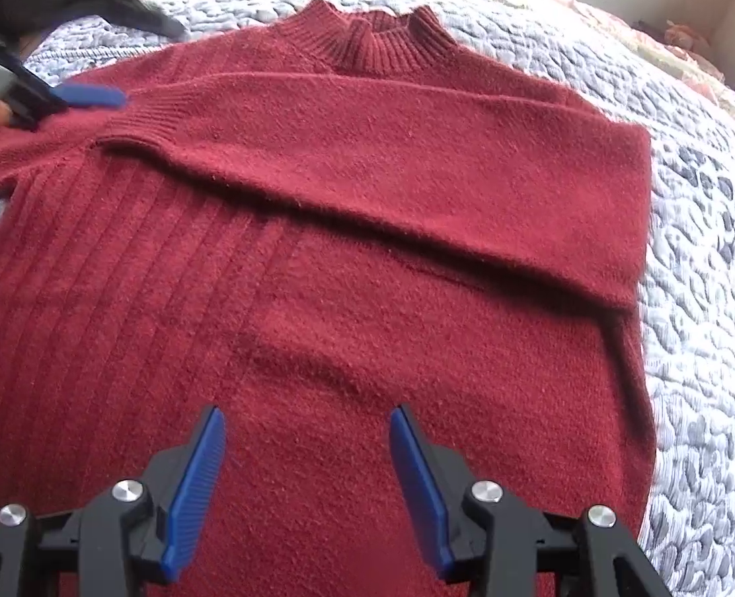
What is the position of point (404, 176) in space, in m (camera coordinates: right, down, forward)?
(0.026, -0.080, 0.260)

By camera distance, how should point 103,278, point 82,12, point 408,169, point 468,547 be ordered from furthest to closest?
1. point 408,169
2. point 103,278
3. point 82,12
4. point 468,547

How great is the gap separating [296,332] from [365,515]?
100 millimetres

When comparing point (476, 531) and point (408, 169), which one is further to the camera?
point (408, 169)

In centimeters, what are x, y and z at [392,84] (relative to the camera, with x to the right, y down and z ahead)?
(2.5, -16.7, 28.7)

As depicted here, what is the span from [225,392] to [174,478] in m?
0.120

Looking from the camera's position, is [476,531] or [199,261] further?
[199,261]

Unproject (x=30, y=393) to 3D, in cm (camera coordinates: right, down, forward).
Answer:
(-19.6, 5.5, 17.4)

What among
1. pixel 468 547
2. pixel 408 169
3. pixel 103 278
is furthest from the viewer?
pixel 408 169

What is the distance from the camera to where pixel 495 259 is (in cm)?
23.1

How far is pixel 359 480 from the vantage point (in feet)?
0.597

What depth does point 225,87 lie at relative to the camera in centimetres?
28.1

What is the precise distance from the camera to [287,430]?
188 mm

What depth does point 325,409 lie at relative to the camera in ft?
0.637

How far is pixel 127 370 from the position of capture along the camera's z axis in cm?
19.1

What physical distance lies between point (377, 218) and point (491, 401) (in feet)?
0.394

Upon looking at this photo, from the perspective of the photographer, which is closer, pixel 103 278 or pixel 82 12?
pixel 82 12

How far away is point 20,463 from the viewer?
15.7cm

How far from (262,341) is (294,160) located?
0.421 ft

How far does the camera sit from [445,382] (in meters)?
0.204

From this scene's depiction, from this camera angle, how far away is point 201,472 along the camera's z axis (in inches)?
3.41

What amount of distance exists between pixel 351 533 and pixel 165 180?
9.70 inches

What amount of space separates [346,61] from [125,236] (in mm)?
221
